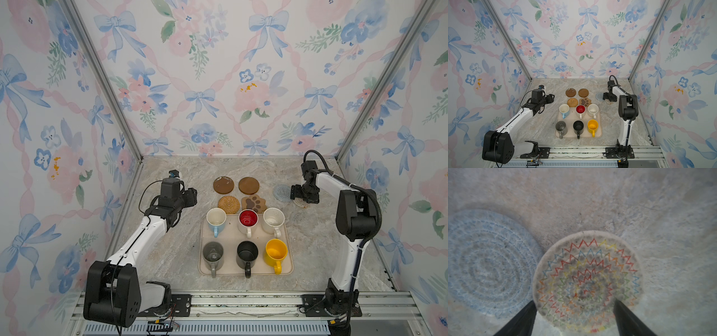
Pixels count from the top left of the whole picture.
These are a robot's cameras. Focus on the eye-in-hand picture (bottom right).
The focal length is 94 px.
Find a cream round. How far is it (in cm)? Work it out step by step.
Pixel: (588, 278)
Endpoints: (545, 319), (627, 244)
Size in the image = sqrt((627 - 545)^2 + (319 - 244)^2) = 111 px
Actual size: about 10.9 cm
Distance from the camera = focal length * actual size / size in the image = 94 * 10.9 / 111 = 9.2 cm
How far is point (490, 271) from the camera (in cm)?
9.0
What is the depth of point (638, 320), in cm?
6.6
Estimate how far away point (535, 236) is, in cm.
8.7
